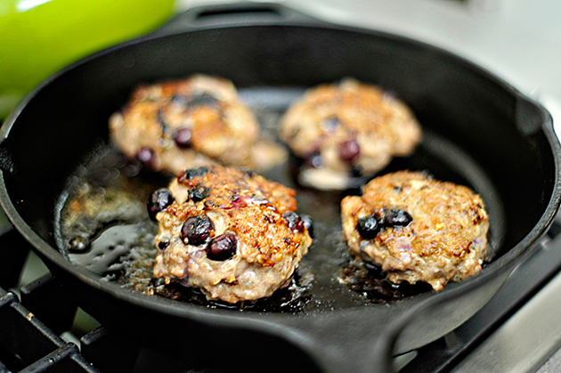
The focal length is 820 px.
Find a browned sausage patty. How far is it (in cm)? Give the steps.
Location: (190, 126)
Edges: (109, 119), (279, 148)
Apparent size = √((279 − 109)² + (148 − 119)²) = 172 px
Actual size ≈ 8.6 cm
Distance from the camera = focal length × actual size ÷ apparent size = 820 × 8.6 ÷ 172 = 41.0 cm
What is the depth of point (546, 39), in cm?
47.9
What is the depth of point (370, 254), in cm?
35.3
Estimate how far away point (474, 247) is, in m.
0.35
